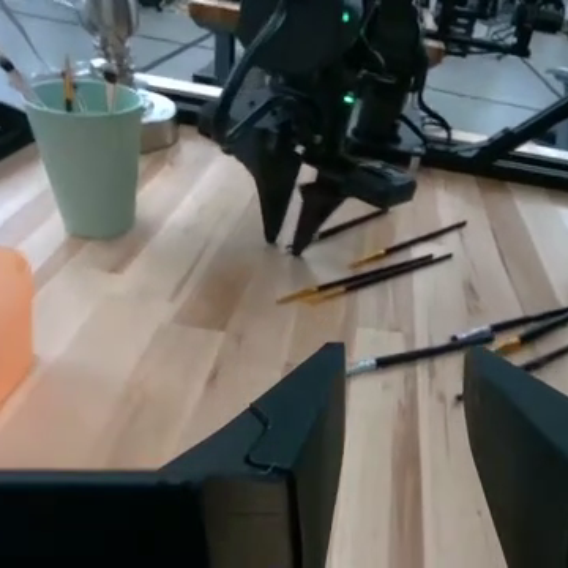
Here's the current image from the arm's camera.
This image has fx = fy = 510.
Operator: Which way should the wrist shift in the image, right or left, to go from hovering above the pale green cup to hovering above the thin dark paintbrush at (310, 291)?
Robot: right
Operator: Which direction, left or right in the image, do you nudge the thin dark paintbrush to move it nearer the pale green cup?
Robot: left
